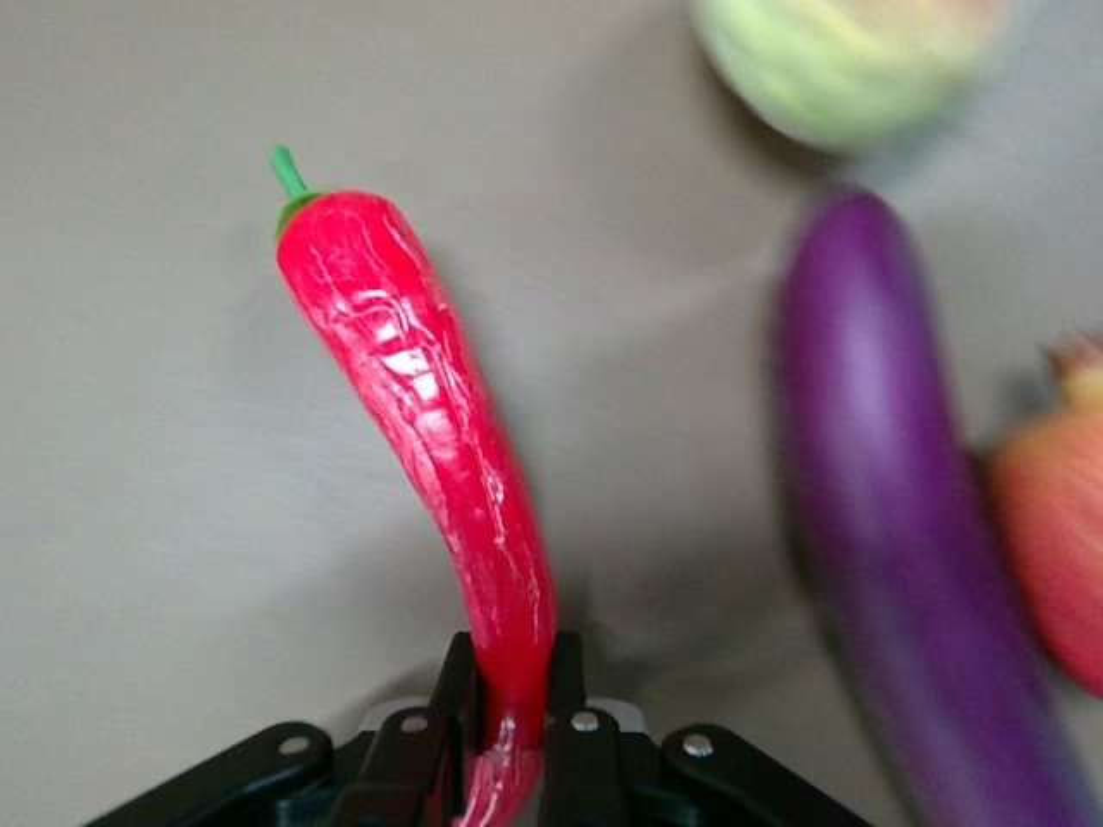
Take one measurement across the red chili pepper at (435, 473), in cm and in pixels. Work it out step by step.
Actual size ≈ 12.5 cm
Edge pixels: (340, 191), (537, 774)
Size in the image = √((537 - 340)² + (774 - 191)²) = 615 px
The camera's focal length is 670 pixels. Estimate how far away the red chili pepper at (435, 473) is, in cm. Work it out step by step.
Depth = focal length × actual size / size in the image = 670 × 12.5 / 615 = 13.6 cm
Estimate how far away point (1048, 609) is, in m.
0.15
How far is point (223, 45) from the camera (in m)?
0.17
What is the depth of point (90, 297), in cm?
16.3
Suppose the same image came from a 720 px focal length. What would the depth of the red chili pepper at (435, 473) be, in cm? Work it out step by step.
Depth = focal length × actual size / size in the image = 720 × 12.5 / 615 = 14.6 cm
